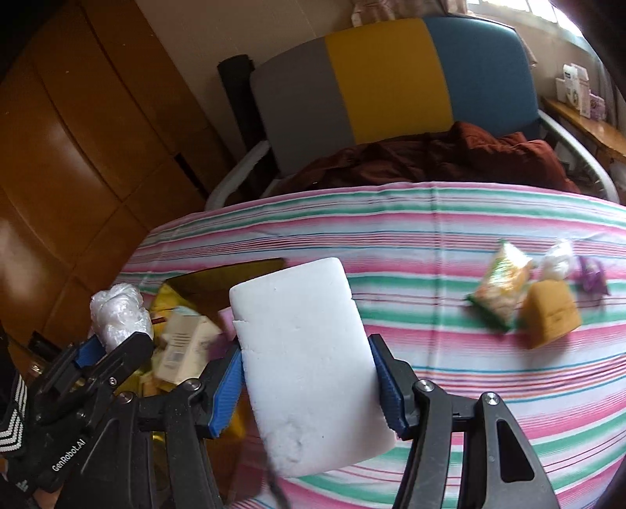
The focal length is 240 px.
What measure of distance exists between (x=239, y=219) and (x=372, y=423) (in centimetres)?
49.1

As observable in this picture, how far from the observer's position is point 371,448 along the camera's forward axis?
8.0cm

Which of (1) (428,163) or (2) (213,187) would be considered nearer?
(1) (428,163)

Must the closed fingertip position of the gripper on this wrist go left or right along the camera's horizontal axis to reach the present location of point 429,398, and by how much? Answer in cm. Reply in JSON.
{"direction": "right", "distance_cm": 3.9}

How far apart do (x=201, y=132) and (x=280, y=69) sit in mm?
687

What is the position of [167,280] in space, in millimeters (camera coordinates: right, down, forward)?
(-256, 13, 388)

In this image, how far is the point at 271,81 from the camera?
73.4cm

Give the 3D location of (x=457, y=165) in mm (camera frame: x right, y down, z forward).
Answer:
(384, -276, 485)

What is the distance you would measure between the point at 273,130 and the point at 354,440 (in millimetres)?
1062

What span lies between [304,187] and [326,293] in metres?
0.580

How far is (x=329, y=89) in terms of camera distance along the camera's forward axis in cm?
68.2

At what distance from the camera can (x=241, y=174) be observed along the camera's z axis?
0.813m

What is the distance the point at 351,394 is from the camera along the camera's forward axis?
88 millimetres

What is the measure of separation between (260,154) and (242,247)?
0.655m

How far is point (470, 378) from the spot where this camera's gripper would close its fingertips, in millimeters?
164

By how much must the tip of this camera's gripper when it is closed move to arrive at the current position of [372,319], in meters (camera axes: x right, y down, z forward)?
(0.068, 0.013, 0.117)

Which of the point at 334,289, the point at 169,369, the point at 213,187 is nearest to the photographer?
the point at 334,289

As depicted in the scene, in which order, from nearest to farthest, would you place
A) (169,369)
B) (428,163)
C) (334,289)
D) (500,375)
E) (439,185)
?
1. (334,289)
2. (500,375)
3. (169,369)
4. (439,185)
5. (428,163)

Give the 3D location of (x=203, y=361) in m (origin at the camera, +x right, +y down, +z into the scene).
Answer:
(-0.128, 0.109, 0.263)

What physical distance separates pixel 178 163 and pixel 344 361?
1.319 metres

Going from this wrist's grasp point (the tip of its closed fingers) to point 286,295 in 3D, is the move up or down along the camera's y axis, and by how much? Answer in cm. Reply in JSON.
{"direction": "up", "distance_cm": 2.7}

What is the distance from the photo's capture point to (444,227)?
283 millimetres

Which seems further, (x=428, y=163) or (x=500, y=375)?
(x=428, y=163)

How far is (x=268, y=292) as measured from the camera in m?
0.105

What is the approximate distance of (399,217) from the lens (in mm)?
323

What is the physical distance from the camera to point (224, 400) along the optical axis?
0.075 meters

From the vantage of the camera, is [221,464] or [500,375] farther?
[221,464]
